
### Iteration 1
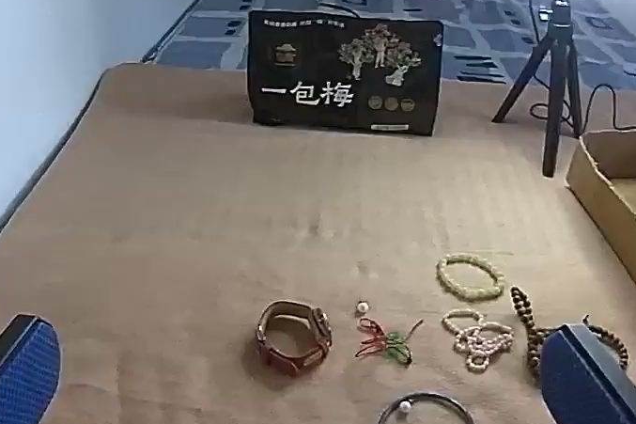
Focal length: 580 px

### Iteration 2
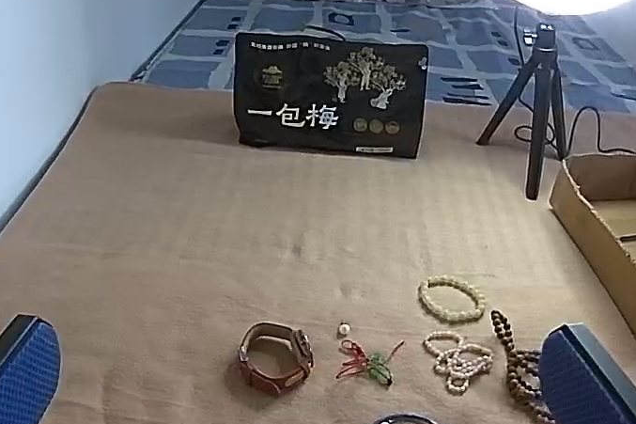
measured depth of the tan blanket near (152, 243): 56.7 centimetres.
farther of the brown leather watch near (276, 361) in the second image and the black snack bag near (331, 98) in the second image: The black snack bag.
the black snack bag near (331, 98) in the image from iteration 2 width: 14.4 centimetres.
